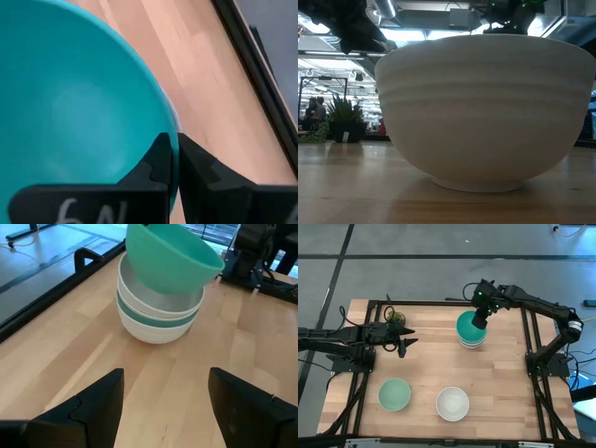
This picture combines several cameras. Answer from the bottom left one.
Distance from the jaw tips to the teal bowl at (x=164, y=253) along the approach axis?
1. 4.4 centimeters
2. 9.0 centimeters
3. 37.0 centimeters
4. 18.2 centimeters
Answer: 4
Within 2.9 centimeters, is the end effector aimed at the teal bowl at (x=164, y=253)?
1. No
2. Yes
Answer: 1
